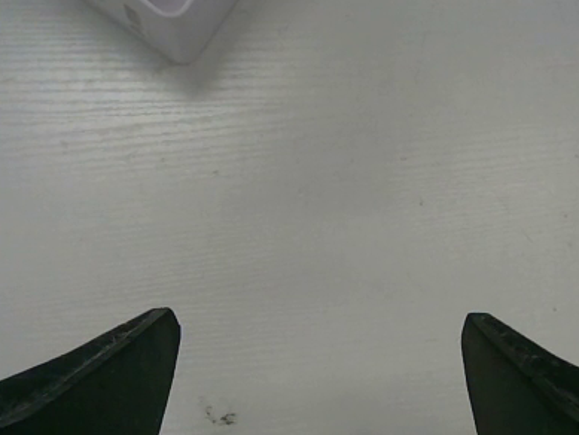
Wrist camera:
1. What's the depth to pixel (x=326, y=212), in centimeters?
Pixel (x=326, y=212) has a depth from the camera of 31.5 centimeters.
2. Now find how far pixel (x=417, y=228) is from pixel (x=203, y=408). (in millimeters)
Going straight from pixel (x=203, y=408) to pixel (x=417, y=228) covers 150 millimeters.
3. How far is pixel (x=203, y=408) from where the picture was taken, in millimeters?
The distance between the lens and pixel (x=203, y=408) is 304 millimeters.
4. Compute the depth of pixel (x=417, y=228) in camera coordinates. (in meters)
The depth of pixel (x=417, y=228) is 0.319 meters.
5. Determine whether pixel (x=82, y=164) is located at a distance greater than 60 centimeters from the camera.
No.
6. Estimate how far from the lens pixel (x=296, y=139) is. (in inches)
The z-distance from the camera to pixel (x=296, y=139) is 12.4 inches.
